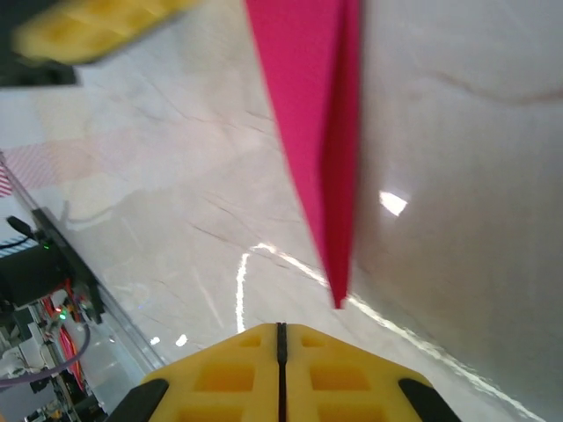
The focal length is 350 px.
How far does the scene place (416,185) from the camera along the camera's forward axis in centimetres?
7.6

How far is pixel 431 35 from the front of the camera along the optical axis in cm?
6.4

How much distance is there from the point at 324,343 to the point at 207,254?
93mm

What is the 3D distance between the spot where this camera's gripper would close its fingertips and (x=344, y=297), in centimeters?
2.2

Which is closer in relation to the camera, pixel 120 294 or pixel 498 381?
pixel 498 381

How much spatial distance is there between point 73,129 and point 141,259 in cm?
10.4

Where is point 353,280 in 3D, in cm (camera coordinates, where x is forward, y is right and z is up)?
(10.0, 2.2, -2.0)

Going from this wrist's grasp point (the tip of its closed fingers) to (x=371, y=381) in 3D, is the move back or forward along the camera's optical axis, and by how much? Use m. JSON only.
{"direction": "back", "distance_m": 0.030}

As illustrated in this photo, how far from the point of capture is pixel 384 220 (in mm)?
85

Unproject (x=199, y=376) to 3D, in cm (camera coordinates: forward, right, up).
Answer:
(6.6, -1.5, -3.2)

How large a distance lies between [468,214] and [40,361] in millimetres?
1427

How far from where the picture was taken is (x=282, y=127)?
95 mm

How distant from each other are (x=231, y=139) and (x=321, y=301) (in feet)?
0.203

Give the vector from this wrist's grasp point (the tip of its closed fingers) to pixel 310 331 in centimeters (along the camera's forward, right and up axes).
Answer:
(-1.0, 0.7, 0.6)

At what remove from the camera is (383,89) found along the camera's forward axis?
7.4 cm

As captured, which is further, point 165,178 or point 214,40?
point 165,178

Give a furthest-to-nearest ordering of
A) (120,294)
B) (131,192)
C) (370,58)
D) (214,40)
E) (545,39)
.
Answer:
(120,294), (131,192), (214,40), (370,58), (545,39)

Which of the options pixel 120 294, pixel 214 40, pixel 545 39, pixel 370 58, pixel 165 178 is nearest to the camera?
pixel 545 39

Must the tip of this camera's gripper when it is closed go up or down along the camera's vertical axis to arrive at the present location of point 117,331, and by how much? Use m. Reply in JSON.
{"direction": "down", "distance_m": 0.091}

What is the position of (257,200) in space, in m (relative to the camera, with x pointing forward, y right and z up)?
(0.119, -0.007, 0.004)

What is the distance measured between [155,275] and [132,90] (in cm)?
11.5

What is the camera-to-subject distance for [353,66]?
0.247 feet

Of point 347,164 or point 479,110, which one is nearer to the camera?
point 479,110

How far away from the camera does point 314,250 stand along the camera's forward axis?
0.350ft

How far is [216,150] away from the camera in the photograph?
126 millimetres

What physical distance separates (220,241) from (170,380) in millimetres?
85

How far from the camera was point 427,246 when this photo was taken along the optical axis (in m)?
0.079
